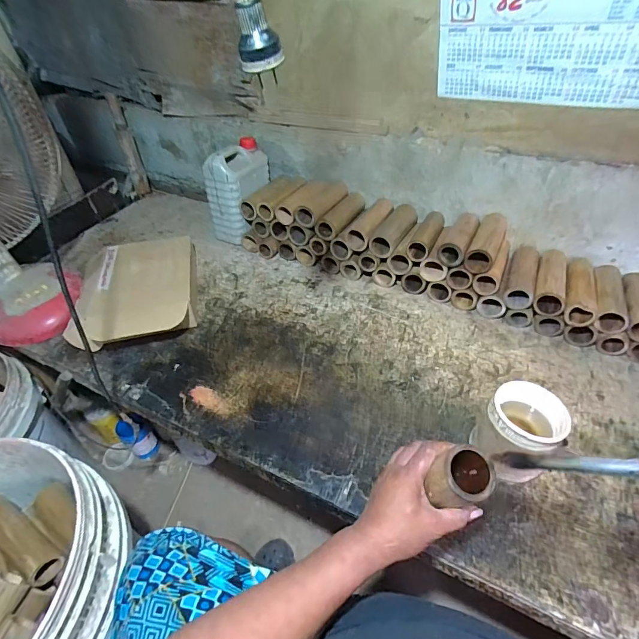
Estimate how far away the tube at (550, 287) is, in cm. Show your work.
Edge pixels: (554, 249), (548, 317)
Physical span ~ 14.4 cm
Span in the image = sqrt((554 - 548)**2 + (317 - 249)**2) = 68 px
Focal length ~ 380 px
Distance = focal length * physical span / span in the image = 380 * 14.4 / 68 = 80.5 cm
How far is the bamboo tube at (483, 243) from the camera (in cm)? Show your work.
Edge pixels: (500, 214), (473, 273)
Physical span ~ 14.0 cm
Span in the image = sqrt((500 - 473)**2 + (273 - 214)**2) = 65 px
Distance = focal length * physical span / span in the image = 380 * 14.0 / 65 = 81.8 cm
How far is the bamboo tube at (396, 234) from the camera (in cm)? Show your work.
Edge pixels: (412, 206), (373, 254)
Physical span ~ 14.5 cm
Span in the image = sqrt((412 - 373)**2 + (254 - 206)**2) = 62 px
Distance = focal length * physical span / span in the image = 380 * 14.5 / 62 = 88.9 cm
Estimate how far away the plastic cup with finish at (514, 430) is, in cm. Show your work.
Edge pixels: (562, 401), (497, 478)
Physical span ~ 14.6 cm
Span in the image = sqrt((562 - 497)**2 + (478 - 401)**2) = 101 px
Distance = focal length * physical span / span in the image = 380 * 14.6 / 101 = 54.9 cm
